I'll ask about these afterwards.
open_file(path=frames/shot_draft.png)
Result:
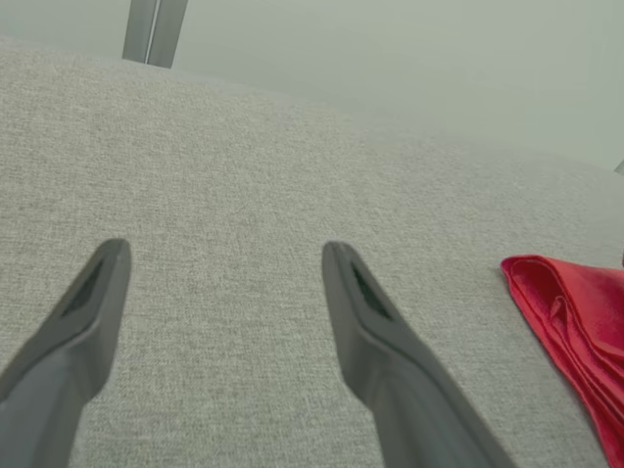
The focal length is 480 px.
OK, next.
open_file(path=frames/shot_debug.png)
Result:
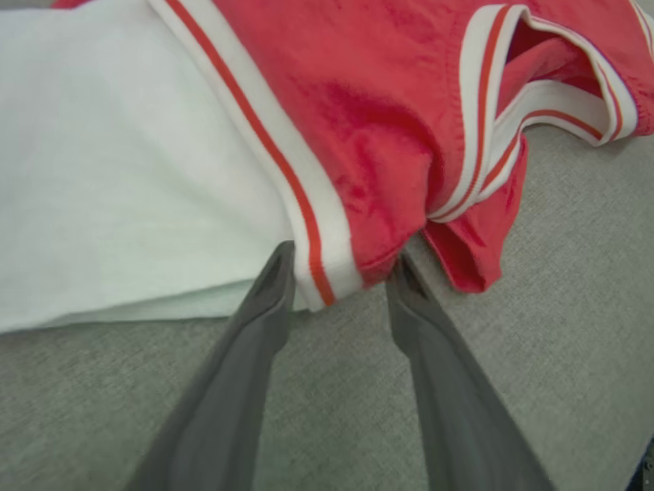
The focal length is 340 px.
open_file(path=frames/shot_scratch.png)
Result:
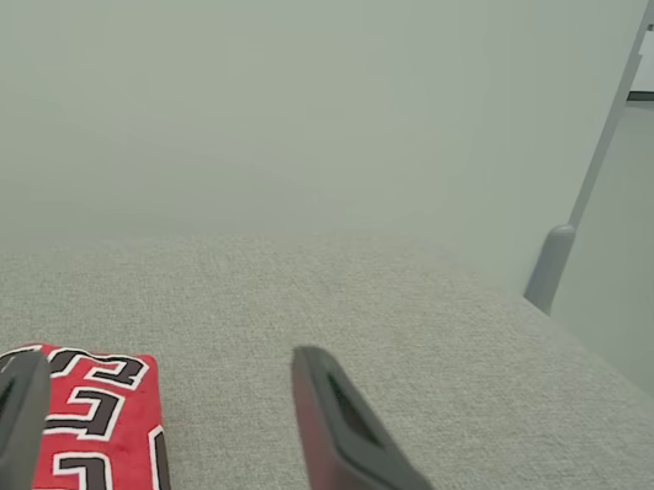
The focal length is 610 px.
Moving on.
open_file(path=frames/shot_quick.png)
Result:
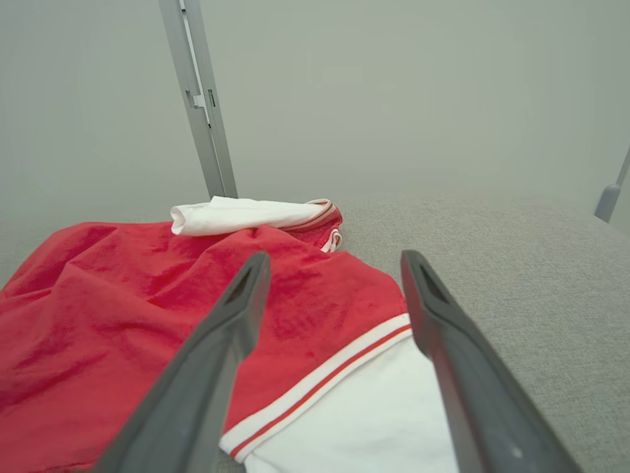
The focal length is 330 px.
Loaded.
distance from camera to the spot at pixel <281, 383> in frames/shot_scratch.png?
319 millimeters
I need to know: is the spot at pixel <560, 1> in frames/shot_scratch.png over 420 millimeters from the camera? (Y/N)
Y
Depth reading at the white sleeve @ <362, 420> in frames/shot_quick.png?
193 millimeters
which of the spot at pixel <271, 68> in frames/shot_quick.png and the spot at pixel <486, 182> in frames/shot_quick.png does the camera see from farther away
the spot at pixel <486, 182> in frames/shot_quick.png
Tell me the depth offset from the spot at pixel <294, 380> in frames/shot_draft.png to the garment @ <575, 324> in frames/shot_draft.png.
87 millimeters
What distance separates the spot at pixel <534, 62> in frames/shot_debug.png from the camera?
143 millimeters
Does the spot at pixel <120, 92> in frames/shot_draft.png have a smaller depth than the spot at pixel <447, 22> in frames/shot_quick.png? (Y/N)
Y
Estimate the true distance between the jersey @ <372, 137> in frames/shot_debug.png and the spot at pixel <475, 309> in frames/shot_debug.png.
78 millimeters
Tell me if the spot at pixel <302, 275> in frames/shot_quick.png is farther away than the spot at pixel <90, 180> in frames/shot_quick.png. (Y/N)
N
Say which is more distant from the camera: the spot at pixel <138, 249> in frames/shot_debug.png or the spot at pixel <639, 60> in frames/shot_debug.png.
the spot at pixel <639, 60> in frames/shot_debug.png
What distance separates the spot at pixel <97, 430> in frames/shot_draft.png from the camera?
143 millimeters
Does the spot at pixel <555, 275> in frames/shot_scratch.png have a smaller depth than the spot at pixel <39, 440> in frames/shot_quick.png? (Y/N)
N
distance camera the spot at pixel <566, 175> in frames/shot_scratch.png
964 millimeters
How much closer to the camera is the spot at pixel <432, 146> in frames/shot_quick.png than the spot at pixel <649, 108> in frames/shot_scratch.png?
2529 millimeters
